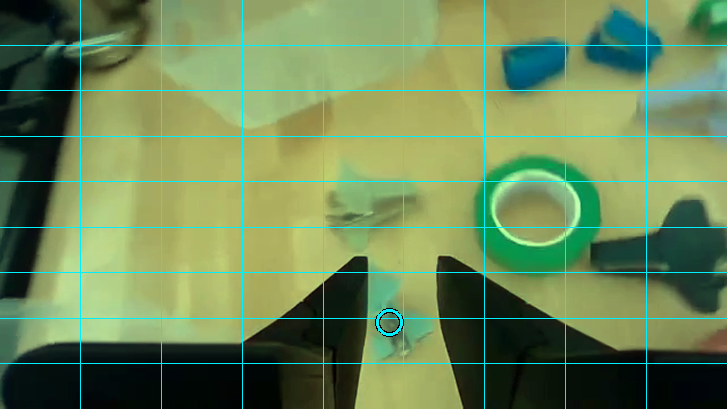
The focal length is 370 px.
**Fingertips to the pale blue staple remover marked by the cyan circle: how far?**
Around 0.108 meters to the pale blue staple remover marked by the cyan circle.

